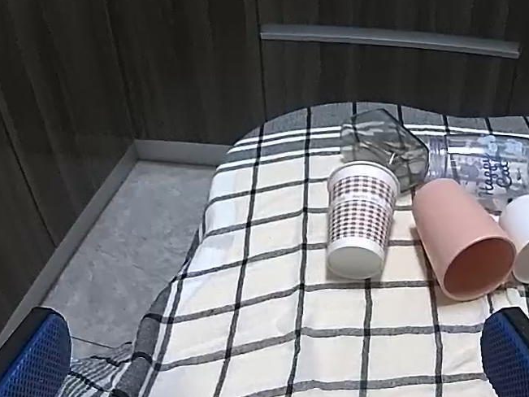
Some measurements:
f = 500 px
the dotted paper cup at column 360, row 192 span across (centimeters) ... 6
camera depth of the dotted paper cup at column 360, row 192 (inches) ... 18
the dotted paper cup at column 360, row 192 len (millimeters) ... 109
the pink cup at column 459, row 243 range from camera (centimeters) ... 38
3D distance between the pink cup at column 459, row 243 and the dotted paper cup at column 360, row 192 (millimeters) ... 104
